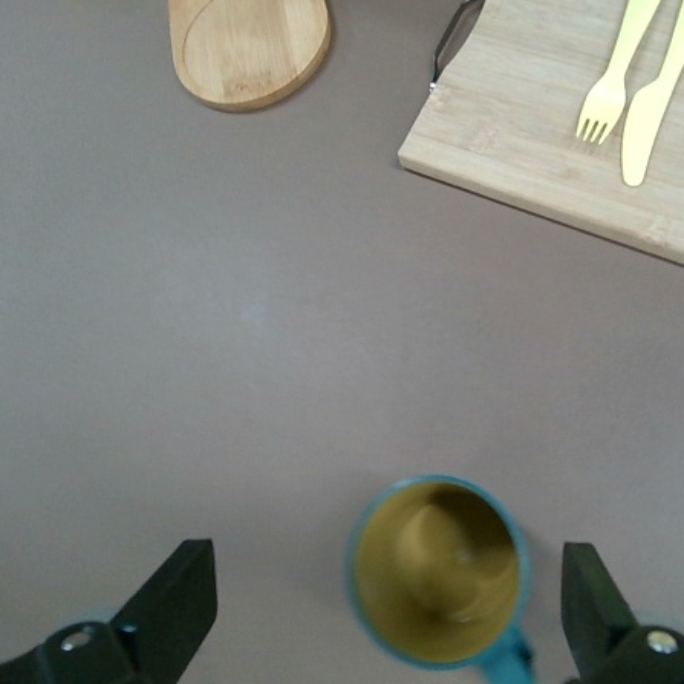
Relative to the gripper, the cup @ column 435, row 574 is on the right.
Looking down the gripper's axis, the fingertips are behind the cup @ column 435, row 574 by 17 cm.
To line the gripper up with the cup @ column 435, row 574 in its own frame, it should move 2 cm right and 8 cm down.
